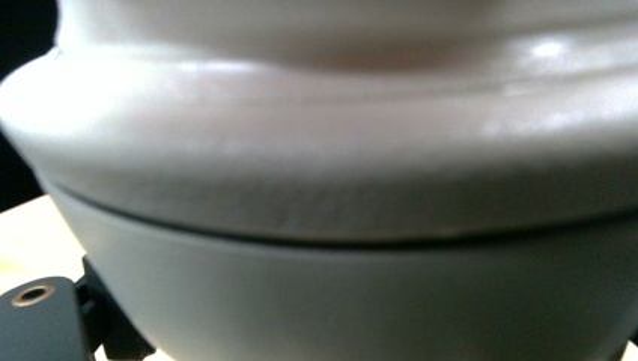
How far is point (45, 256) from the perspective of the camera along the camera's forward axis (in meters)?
0.365

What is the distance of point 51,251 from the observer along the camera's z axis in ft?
1.219

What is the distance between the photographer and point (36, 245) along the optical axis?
38.4 centimetres

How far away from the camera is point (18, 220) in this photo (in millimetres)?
434

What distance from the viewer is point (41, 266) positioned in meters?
0.349

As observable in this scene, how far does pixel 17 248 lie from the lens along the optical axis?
14.96 inches

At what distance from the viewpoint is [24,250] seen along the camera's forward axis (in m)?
0.377

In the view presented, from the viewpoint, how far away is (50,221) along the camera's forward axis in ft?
1.408

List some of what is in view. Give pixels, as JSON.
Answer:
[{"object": "canister", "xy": [331, 187]}]
